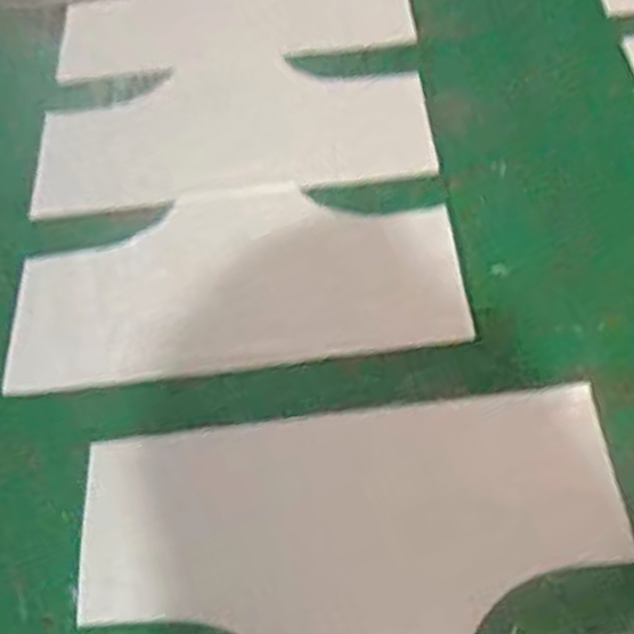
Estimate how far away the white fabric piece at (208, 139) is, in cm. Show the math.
Edges: (38, 154), (426, 108)
Physical size ≈ 33.3 cm
Size in pixels = √((426 − 38)² + (154 − 108)²) = 391 px
Focal length ≈ 890 px
Depth = focal length × physical size / size in pixels = 890 × 33.3 / 391 = 75.8 cm
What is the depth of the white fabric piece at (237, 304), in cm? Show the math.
Edges: (14, 310), (457, 253)
Physical size ≈ 33.0 cm
Size in pixels = √((457 − 14)² + (310 − 253)²) = 447 px
Depth = focal length × physical size / size in pixels = 890 × 33.0 / 447 = 65.7 cm
